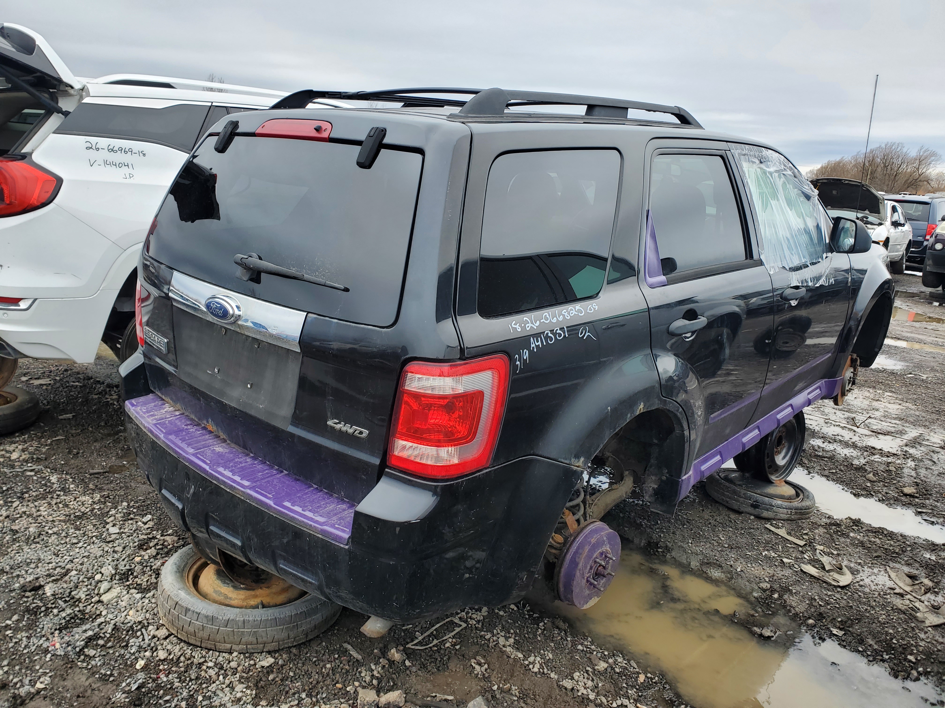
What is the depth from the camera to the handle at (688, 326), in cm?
222.5
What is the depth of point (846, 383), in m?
4.073
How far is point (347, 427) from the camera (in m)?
1.682
